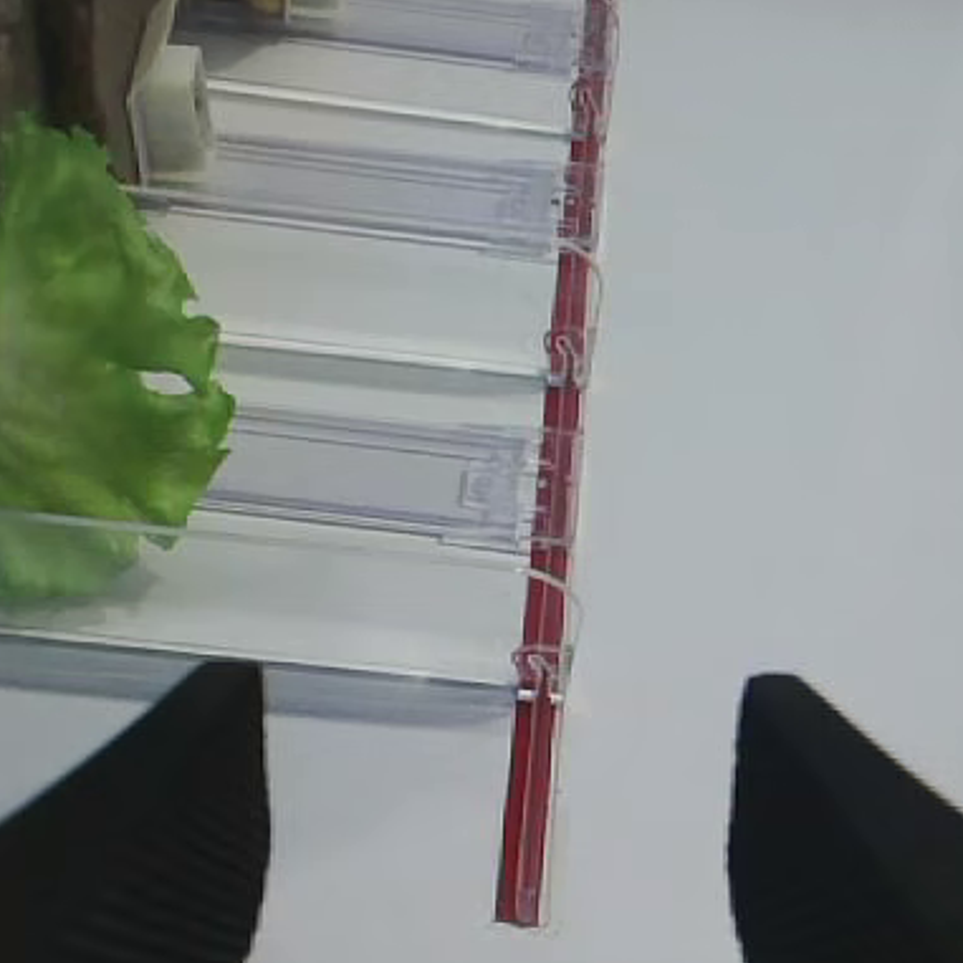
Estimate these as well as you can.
If this photo were rotated a quarter turn clockwise, which part would the lettuce at pixel 64,433 end up in, top or bottom? Answer: top
Would tapping the lettuce at pixel 64,433 from the right move it closer to the middle of the image? Answer: no
